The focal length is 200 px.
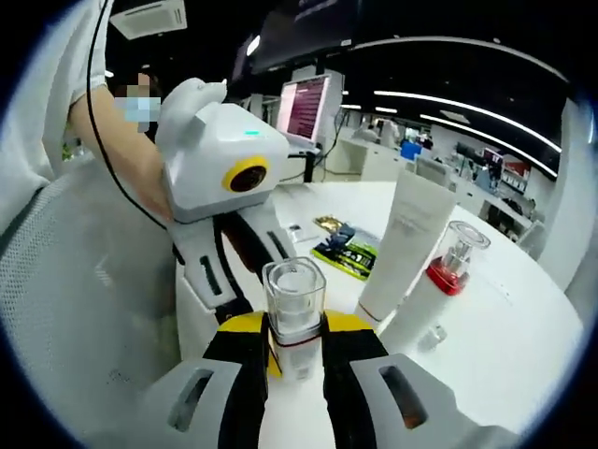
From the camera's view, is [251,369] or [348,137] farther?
[348,137]

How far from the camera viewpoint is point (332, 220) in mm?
466

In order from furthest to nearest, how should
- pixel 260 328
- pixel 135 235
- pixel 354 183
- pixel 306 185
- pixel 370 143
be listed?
1. pixel 370 143
2. pixel 354 183
3. pixel 306 185
4. pixel 135 235
5. pixel 260 328

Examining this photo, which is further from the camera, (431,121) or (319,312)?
(431,121)

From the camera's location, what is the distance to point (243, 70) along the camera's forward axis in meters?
1.011

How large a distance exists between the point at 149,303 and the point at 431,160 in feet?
7.286

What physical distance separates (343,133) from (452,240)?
3.823 meters

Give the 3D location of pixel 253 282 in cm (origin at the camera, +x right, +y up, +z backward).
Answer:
(-6.0, -8.2, -27.3)

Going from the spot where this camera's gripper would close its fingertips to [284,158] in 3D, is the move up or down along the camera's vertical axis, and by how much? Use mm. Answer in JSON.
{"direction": "up", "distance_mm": 96}

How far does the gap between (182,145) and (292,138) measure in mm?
621

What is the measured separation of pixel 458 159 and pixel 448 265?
224.01 inches

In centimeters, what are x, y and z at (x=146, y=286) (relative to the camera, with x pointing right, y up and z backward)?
(-22.4, -9.2, -22.5)

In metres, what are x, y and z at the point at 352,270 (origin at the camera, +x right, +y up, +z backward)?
(0.094, -0.075, -0.313)

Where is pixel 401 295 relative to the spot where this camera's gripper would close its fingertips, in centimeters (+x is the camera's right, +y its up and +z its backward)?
(9.3, -1.3, -4.0)

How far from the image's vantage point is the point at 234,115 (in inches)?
3.85

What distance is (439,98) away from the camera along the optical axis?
3.078m

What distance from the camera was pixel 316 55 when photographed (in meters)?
0.408

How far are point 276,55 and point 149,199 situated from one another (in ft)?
2.396

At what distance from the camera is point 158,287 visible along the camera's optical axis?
0.232 metres

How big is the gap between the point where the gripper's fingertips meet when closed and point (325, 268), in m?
0.193

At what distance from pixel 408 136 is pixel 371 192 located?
5210mm

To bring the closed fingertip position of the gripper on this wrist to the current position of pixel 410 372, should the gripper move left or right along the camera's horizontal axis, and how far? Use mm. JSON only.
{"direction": "right", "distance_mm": 26}

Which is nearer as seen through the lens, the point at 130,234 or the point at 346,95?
the point at 130,234

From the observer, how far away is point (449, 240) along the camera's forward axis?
12.2 centimetres

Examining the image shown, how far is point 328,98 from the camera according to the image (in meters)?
0.501

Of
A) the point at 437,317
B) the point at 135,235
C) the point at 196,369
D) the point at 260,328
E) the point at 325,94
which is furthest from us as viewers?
the point at 325,94

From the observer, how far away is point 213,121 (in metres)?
0.087
